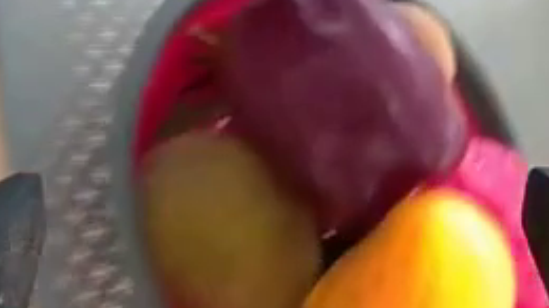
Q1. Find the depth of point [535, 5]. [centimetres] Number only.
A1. 218.4

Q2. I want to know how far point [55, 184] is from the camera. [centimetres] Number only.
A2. 28.1

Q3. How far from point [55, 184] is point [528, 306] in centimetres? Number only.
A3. 18.6

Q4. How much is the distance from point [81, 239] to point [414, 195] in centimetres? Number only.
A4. 14.9

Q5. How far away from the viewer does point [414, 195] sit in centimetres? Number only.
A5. 19.3

